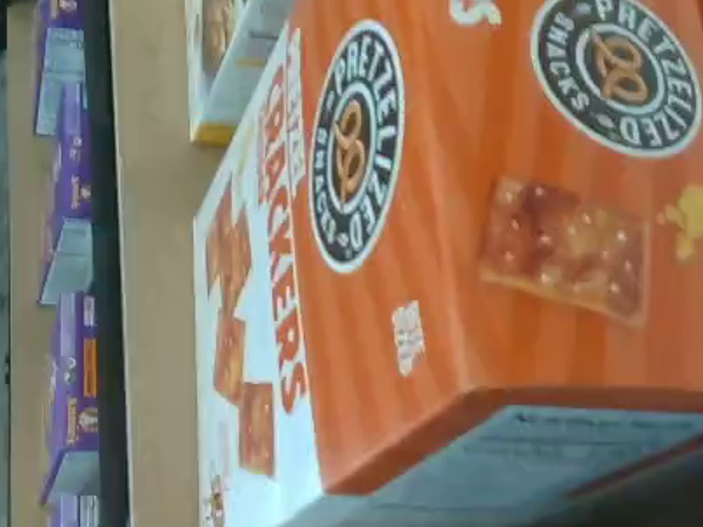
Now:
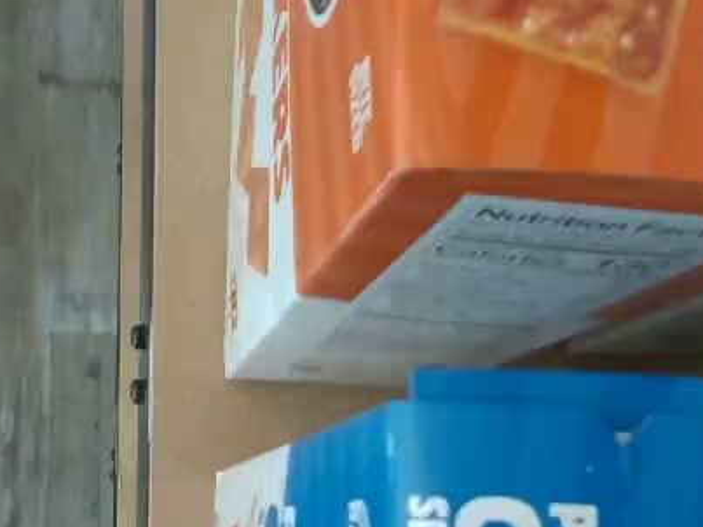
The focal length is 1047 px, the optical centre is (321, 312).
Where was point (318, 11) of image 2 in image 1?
[340, 260]
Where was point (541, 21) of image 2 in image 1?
[554, 275]
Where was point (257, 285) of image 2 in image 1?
[256, 486]
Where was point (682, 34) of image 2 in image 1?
[651, 280]
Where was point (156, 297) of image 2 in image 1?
[133, 507]
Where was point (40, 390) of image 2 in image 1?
out of view
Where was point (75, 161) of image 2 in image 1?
out of view
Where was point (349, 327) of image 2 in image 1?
[354, 518]
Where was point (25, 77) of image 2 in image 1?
out of view
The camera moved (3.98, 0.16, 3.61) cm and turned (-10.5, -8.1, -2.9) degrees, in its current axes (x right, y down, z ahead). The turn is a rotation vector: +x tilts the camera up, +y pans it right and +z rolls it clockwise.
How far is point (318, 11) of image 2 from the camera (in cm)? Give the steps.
Match in image 1: (340, 260)
Lens distortion: small
Corrected for the turn = (340, 260) rotated by (10.5, 8.1, 2.9) degrees = (500, 66)
Disparity in x = 500 - 318 = 182 px
Pixels from centre = 500 - 321 = 179 px
Depth = (focal length · move right - pixels from centre · move ahead) / disparity = (1047 · 3.98 - 179 · 3.61) / 182 = (4167.06 - 646.19) / 182 = 3520.87 / 182 = 19.3 cm
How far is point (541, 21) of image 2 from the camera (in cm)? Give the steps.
Match in image 1: (554, 275)
Lens distortion: small
Corrected for the turn = (554, 275) rotated by (10.5, 8.1, 2.9) degrees = (730, 90)
Disparity in x = 730 - 541 = 189 px
Pixels from centre = 730 - 321 = 409 px
Depth = (focal length · move right - pixels from centre · move ahead) / disparity = (1047 · 3.98 - 409 · 3.61) / 189 = (4167.06 - 1476.49) / 189 = 2690.57 / 189 = 14.2 cm
